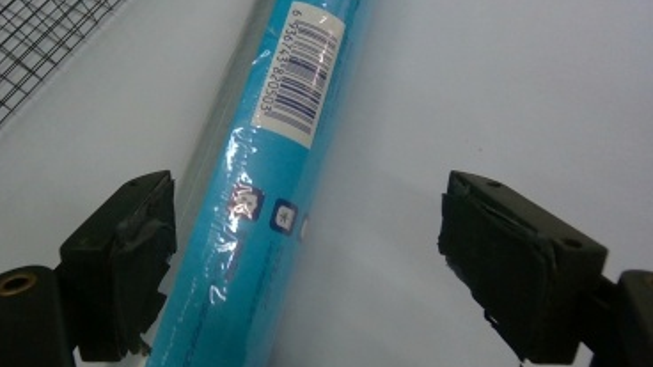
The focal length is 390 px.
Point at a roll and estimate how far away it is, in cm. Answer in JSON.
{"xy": [274, 139], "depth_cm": 14.3}
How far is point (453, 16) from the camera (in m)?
0.215
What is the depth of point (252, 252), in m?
0.133
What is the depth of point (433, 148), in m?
0.190
